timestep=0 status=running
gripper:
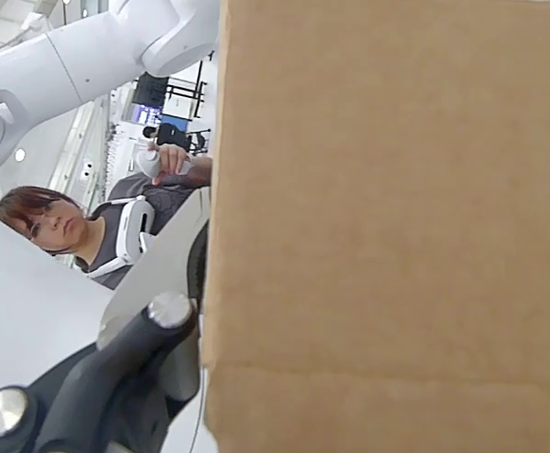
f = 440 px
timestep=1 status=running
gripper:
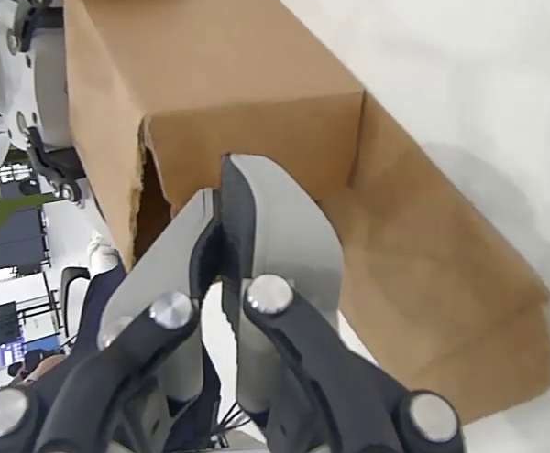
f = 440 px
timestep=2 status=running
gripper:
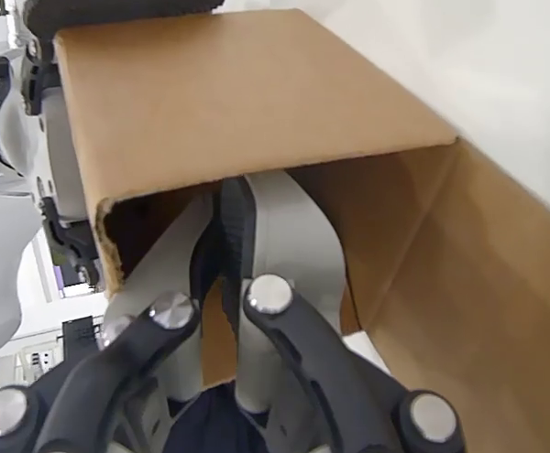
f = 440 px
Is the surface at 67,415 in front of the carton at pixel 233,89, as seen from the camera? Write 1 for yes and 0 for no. 1
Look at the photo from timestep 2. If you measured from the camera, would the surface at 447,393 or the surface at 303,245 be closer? The surface at 303,245 is closer to the camera.
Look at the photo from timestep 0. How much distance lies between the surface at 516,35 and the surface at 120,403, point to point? It's about 10.0cm.
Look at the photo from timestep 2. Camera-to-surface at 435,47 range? Its depth is about 9.7cm.
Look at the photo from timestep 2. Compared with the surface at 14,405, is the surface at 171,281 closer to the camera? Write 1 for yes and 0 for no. 0
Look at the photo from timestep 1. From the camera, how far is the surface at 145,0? 14.6cm from the camera.
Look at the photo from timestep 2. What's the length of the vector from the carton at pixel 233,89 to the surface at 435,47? approx 4.8cm
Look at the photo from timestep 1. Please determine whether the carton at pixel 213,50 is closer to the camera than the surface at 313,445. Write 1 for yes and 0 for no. 0
